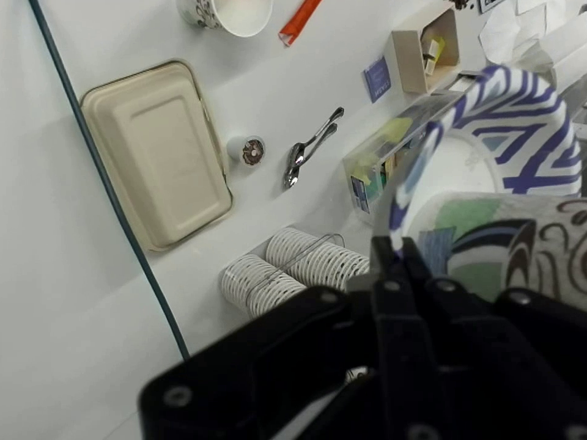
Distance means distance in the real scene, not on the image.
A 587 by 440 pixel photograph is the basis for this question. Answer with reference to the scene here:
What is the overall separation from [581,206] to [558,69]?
3.909ft

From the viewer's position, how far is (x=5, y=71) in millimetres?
500

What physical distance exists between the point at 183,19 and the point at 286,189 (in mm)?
328

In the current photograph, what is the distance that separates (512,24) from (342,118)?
678 millimetres

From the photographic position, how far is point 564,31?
3.856ft

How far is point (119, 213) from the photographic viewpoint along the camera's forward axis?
1.704ft

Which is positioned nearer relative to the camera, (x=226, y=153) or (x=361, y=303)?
(x=361, y=303)

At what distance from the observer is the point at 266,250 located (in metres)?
0.816

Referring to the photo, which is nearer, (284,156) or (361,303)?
(361,303)

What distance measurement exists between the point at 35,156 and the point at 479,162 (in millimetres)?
517

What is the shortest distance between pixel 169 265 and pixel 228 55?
1.083 ft

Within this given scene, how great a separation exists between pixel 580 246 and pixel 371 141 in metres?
0.802

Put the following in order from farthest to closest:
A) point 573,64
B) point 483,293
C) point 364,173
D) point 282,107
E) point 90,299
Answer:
point 573,64, point 364,173, point 282,107, point 90,299, point 483,293

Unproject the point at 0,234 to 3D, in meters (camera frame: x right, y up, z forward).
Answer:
(-0.346, -0.017, 0.544)

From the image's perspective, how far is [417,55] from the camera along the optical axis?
884mm

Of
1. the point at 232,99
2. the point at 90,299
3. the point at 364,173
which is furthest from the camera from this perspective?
the point at 364,173

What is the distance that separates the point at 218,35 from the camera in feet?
2.126

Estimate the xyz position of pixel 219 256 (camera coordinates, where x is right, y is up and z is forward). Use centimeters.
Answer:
(-12.4, -6.2, 76.4)

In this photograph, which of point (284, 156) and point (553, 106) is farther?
point (284, 156)

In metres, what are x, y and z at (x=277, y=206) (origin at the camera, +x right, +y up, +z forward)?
(-0.028, 0.025, 0.817)

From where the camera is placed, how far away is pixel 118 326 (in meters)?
0.678

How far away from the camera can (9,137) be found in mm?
521

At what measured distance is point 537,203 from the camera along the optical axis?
0.156 meters
